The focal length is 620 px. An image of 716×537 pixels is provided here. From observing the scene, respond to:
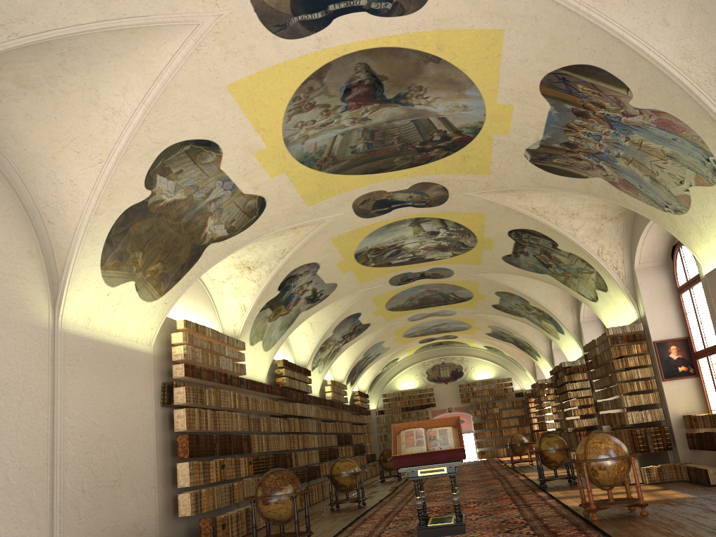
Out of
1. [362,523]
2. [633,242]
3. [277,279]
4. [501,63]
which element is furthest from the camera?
[277,279]

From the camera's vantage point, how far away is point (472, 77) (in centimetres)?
1044

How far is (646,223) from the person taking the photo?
1474cm

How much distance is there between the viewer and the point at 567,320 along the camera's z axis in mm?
23802

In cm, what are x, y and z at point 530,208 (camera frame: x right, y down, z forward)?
(432, -149, 1571)

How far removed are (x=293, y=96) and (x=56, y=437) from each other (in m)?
6.63

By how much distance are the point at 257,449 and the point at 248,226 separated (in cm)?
659

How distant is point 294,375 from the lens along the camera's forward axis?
22281 millimetres

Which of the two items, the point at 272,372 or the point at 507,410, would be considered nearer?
the point at 272,372

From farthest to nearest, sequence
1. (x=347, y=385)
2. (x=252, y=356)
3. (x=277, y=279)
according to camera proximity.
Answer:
(x=347, y=385) > (x=252, y=356) > (x=277, y=279)

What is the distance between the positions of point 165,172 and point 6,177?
2.37 m

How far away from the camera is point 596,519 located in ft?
33.4

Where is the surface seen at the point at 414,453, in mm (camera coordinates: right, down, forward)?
(957, 3160, 10607)

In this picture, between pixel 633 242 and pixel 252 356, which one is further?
pixel 252 356

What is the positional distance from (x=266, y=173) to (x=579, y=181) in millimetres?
6460

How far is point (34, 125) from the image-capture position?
9066 millimetres

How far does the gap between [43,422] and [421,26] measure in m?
8.22

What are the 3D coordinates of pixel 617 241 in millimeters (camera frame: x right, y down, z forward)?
(6675, -695, 16078)

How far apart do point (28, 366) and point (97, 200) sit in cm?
274

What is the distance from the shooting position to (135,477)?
38.3 feet

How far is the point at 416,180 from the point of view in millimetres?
14650

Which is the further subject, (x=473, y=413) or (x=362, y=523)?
(x=473, y=413)

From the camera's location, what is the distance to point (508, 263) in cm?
2057
